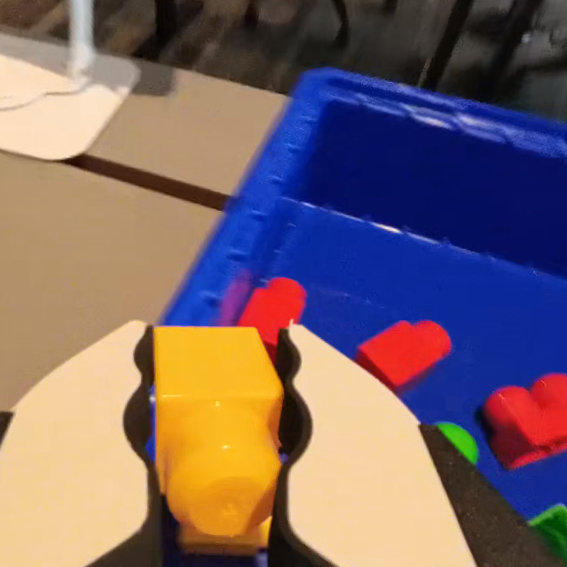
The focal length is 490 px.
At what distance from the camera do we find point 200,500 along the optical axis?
93 millimetres

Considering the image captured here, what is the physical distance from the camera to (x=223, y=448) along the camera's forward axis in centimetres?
9.5

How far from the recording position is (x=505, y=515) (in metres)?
0.08

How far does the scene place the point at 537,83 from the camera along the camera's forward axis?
7.161 ft

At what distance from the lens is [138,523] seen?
6.5 centimetres

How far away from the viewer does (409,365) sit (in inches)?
11.76

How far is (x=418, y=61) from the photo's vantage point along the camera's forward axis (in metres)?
2.20

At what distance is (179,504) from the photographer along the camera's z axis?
9.4cm

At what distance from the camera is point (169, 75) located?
0.53 m
